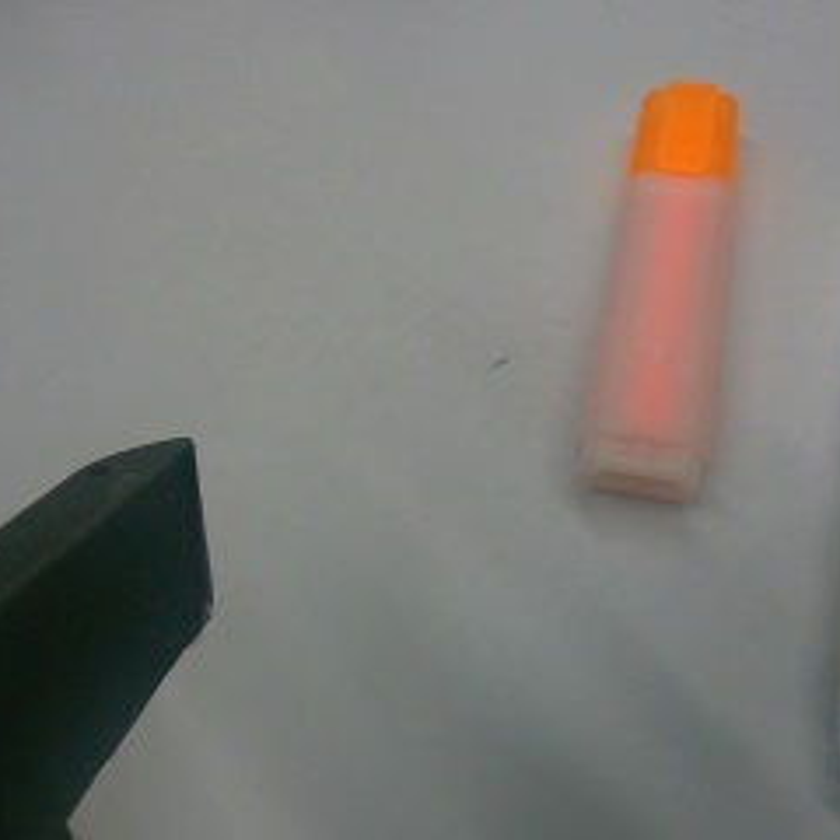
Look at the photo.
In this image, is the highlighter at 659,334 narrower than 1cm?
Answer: Nope
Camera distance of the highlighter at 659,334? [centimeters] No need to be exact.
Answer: Roughly 16cm.
